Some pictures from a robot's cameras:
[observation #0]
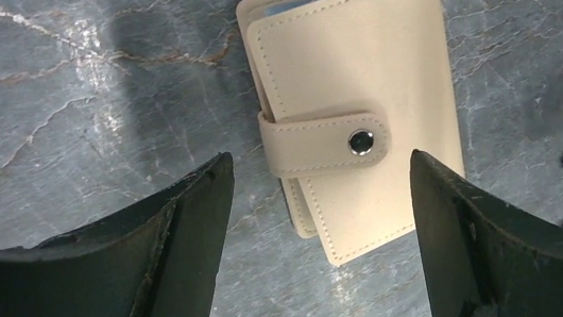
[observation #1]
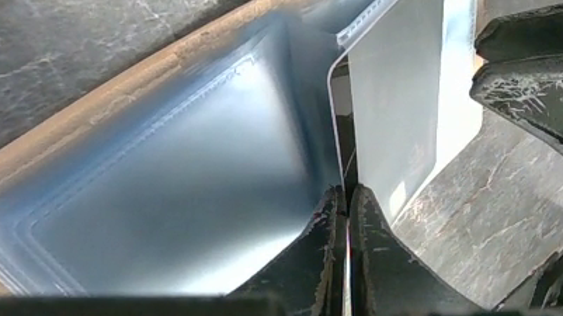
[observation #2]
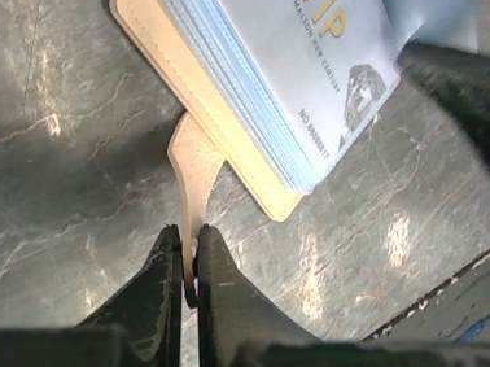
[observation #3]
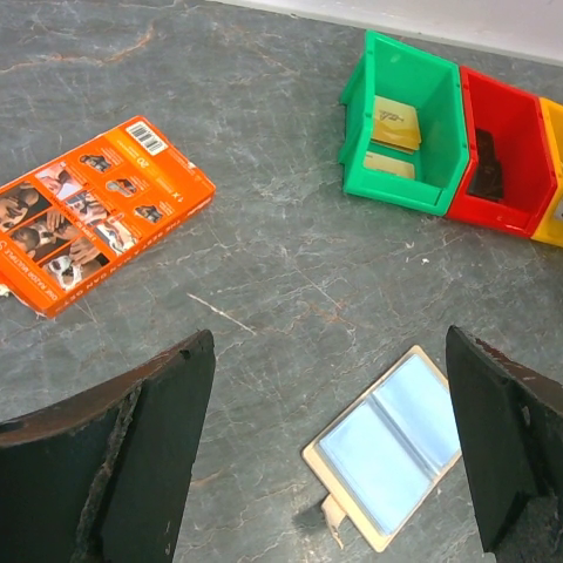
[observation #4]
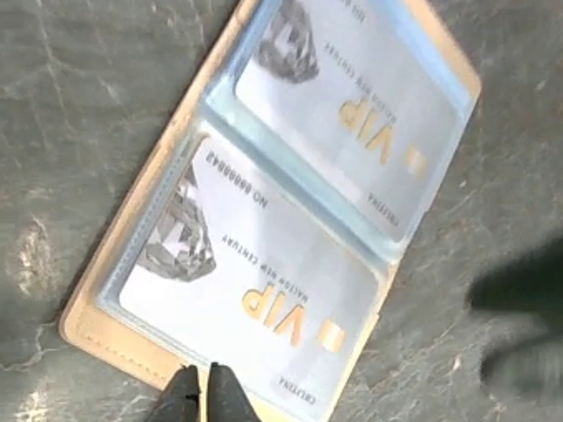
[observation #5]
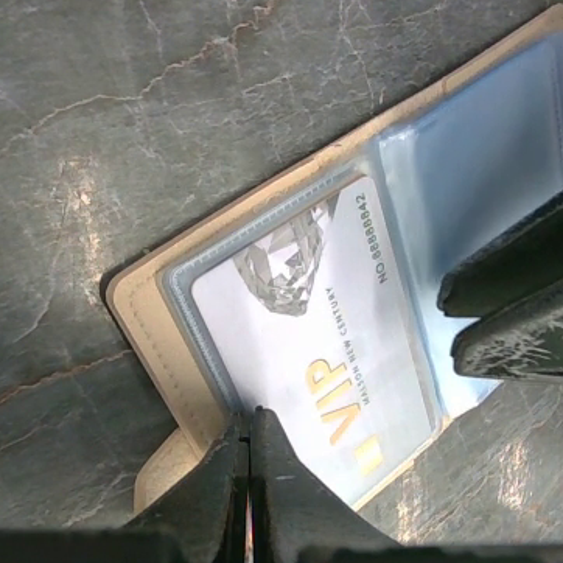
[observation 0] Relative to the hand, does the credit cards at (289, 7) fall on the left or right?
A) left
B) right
A
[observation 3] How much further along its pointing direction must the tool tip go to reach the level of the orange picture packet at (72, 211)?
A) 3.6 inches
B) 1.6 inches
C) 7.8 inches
C
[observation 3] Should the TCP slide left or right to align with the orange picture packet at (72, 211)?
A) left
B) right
A
